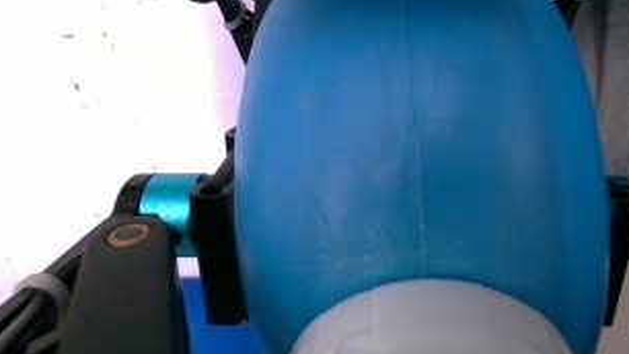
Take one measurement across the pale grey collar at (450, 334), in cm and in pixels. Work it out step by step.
Real size ≈ 3.6 cm
Edge pixels: (301, 334), (560, 334)
Size in the image = 560 - 301 = 259 px
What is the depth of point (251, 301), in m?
0.075
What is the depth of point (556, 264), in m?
0.069
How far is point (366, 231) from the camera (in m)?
0.068
